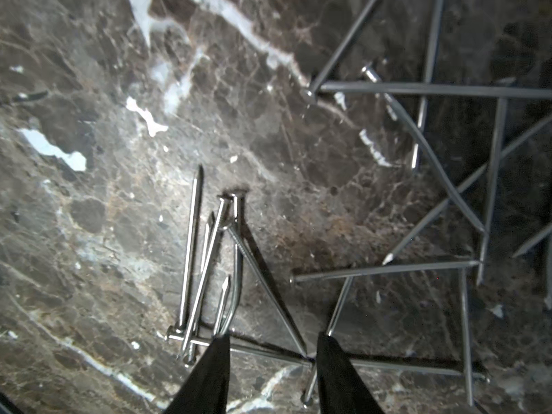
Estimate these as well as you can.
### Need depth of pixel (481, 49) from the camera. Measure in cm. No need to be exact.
8 centimetres from the camera.

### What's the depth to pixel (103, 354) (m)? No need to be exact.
Looks like 0.12 metres.

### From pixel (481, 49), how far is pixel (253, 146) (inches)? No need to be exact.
About 3 inches.

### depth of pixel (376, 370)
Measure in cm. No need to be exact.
Pixel (376, 370) sits about 11 centimetres away.

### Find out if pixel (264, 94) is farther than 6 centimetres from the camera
Yes

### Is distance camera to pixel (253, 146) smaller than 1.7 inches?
No

